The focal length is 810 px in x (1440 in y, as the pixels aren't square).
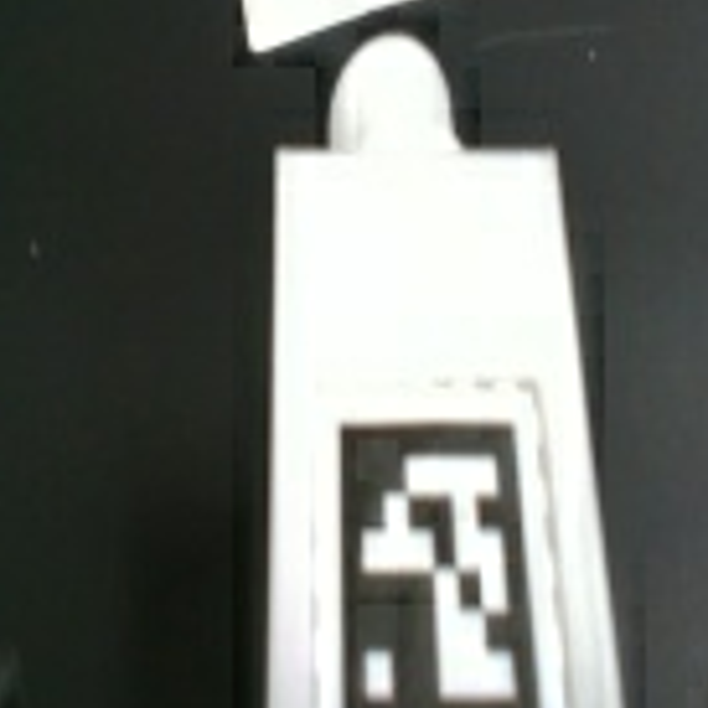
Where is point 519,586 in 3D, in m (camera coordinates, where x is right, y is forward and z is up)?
(0.017, 0.087, -0.014)

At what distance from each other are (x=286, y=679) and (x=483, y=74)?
0.298ft

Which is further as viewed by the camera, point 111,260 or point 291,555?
point 111,260

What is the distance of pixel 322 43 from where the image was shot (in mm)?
155

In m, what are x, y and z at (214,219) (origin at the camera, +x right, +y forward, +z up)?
(-0.024, 0.142, 0.013)

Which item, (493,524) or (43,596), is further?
(43,596)

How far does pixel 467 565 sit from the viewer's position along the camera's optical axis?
0.286 feet

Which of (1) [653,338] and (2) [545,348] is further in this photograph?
(1) [653,338]

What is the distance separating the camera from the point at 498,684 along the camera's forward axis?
0.084m

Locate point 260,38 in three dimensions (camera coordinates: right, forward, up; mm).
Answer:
(-18, 155, 34)

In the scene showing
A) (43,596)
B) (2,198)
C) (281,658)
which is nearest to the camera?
(281,658)

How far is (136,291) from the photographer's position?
0.448ft

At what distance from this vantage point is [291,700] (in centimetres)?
8.2

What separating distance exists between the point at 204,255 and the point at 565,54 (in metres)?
0.072

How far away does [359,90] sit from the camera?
126 millimetres

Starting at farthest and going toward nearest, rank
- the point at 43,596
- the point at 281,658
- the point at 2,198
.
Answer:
the point at 2,198
the point at 43,596
the point at 281,658

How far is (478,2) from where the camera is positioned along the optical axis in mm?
159

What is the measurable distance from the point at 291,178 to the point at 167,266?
0.144 ft

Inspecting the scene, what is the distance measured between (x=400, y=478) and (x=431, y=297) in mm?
14

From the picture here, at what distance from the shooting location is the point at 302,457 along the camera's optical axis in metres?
0.091

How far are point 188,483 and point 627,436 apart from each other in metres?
0.069

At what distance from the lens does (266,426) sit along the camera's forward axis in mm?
130
